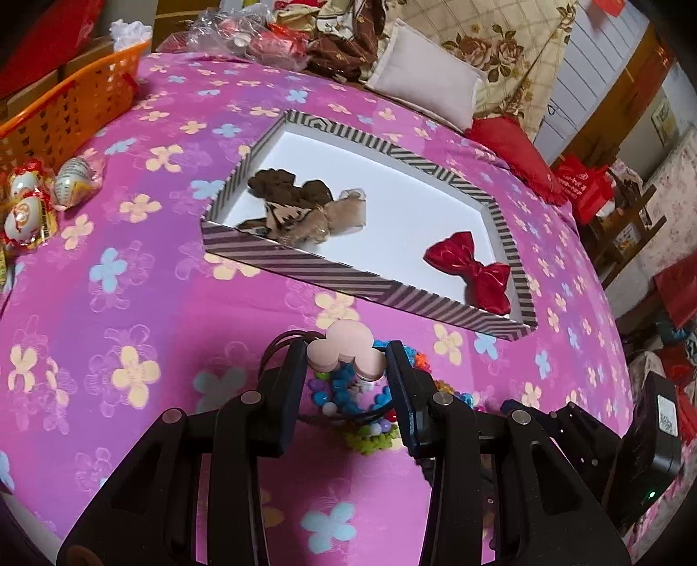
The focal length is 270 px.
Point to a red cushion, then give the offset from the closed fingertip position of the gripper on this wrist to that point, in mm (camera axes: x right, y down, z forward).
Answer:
(514, 157), offset (535, -437, 520)

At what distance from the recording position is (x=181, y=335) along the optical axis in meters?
0.15

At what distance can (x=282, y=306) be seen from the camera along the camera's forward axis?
0.19 meters

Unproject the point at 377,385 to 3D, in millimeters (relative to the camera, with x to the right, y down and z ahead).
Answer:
(23, 71, 182)

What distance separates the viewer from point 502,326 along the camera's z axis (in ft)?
0.74

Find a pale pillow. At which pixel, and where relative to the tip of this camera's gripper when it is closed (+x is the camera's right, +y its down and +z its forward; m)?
(427, 83), offset (0.278, -0.714, 0.553)

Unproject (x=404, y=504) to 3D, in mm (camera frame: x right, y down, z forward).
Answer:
(42, 155, 139)

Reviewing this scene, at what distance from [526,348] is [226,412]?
0.32 metres

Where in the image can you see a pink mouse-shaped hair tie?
(349,338)

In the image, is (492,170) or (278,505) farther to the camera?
(492,170)

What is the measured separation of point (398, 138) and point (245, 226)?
343 millimetres

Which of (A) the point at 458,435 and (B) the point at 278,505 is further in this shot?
(B) the point at 278,505

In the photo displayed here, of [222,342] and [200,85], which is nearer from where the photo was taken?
[222,342]

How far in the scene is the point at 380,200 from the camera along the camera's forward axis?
29.4 centimetres

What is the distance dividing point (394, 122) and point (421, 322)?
0.44 meters

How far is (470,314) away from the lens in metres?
0.21

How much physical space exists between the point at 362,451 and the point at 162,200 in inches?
10.47

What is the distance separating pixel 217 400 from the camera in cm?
14.2

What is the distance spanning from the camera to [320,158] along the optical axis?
0.989 feet

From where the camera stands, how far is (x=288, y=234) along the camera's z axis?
0.574 ft
